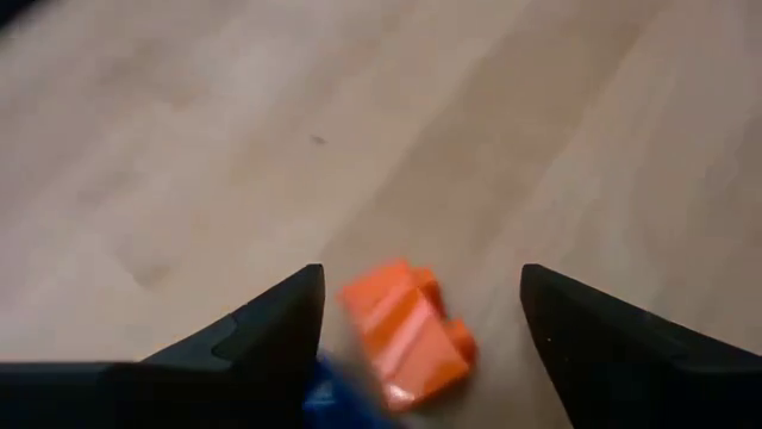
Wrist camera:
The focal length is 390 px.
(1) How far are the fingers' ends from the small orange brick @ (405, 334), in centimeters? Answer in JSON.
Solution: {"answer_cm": 1.6}
